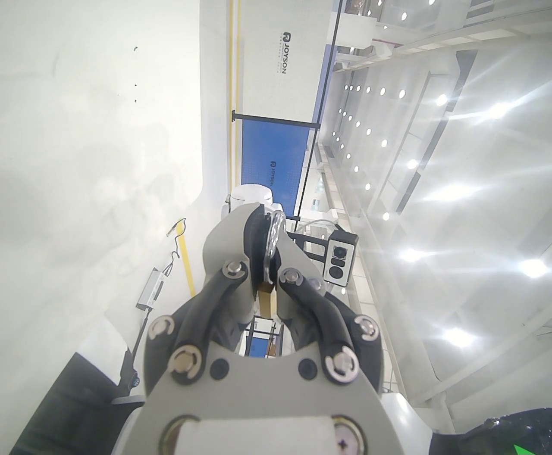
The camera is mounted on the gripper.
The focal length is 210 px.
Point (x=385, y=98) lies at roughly 6.48 m from the camera.
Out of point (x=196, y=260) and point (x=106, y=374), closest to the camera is point (x=106, y=374).
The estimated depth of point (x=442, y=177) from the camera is 4.32 m.
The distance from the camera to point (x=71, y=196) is 0.21 m.
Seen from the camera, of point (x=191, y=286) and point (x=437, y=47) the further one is point (x=437, y=47).
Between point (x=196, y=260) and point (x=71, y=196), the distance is 2.18 m.
